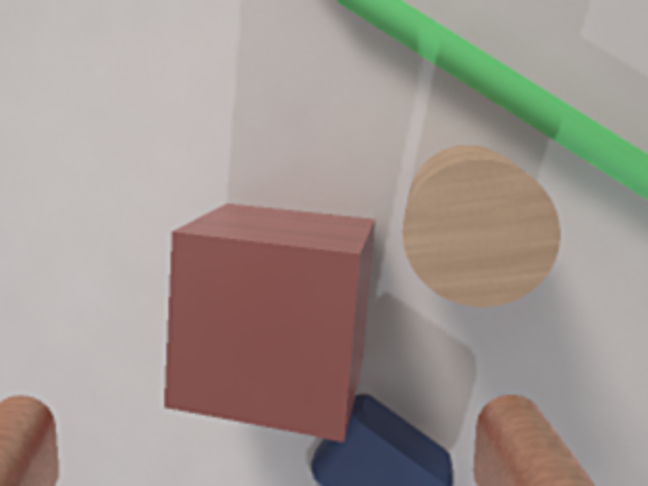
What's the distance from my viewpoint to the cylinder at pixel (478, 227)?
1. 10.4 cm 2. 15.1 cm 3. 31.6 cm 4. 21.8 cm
2
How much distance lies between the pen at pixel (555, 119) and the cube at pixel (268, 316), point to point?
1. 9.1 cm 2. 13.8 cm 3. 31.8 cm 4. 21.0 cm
1
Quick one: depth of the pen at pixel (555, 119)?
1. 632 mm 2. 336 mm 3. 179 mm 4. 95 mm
3
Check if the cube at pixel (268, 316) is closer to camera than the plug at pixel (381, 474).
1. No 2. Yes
2
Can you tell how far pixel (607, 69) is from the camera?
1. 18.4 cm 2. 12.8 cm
1
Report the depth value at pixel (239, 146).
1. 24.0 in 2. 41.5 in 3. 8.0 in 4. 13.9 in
3
